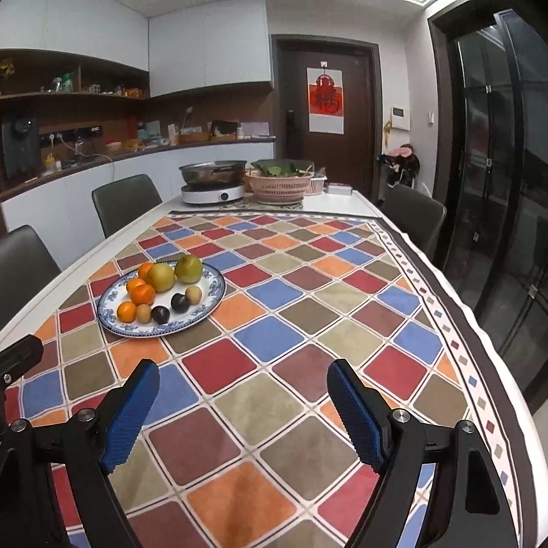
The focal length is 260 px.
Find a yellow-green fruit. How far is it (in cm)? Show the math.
Pixel: (160, 276)
Edges: (151, 266), (171, 288)
Size in pixels = sqrt((171 - 151)^2 + (288 - 266)^2) = 30 px
Real size ≈ 4.9 cm
Depth = focal length * real size / size in pixels = 260 * 4.9 / 30 = 42.5 cm
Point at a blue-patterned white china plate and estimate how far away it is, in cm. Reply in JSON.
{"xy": [212, 282], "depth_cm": 43.2}
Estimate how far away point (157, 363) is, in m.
0.297
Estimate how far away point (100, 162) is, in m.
1.167
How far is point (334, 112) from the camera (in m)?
1.884
